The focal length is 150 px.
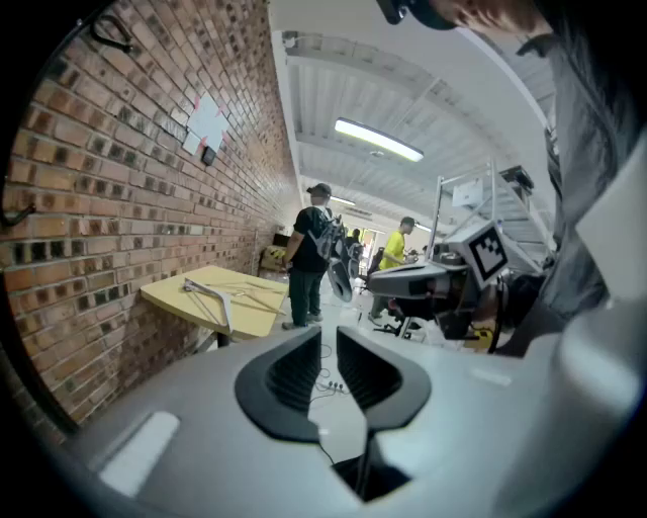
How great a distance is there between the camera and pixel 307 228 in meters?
1.336

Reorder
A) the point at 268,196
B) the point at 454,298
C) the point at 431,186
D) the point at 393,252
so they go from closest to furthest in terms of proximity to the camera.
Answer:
1. the point at 454,298
2. the point at 268,196
3. the point at 393,252
4. the point at 431,186

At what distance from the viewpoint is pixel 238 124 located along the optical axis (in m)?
0.762

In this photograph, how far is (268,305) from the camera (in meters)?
0.676

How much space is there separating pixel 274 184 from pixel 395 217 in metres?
3.752

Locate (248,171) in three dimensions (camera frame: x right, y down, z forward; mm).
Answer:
(-695, -736, 1167)

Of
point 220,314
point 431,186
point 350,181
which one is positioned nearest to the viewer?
point 220,314

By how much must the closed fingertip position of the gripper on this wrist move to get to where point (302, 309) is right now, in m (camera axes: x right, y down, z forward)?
(-0.266, 0.545, 1.480)

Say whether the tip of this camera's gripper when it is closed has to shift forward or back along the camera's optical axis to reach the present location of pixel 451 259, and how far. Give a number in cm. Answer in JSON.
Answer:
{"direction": "forward", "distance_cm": 5.1}

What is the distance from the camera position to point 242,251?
1521mm

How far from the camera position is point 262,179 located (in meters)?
1.530

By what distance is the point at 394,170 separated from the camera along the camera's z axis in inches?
102.74

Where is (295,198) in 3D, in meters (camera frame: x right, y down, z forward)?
(-0.892, -1.613, 4.221)

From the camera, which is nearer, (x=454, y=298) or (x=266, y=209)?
(x=454, y=298)

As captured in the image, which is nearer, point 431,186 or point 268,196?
point 268,196

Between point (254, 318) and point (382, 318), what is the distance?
96.92 inches

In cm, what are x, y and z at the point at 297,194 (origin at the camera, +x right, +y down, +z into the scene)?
(-84.8, -176.1, 428.0)

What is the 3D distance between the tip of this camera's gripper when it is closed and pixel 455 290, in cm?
15.5

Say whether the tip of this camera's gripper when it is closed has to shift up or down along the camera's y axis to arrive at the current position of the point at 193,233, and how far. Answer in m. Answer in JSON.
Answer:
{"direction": "up", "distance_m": 0.177}

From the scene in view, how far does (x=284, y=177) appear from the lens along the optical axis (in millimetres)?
2404

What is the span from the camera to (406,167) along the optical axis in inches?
101.94

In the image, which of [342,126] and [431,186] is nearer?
[342,126]

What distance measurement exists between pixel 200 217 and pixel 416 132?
267.5 centimetres

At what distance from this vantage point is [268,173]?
1.657 metres

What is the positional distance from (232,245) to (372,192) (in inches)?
154.28

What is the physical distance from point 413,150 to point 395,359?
226.9cm

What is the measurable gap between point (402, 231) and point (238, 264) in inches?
89.83
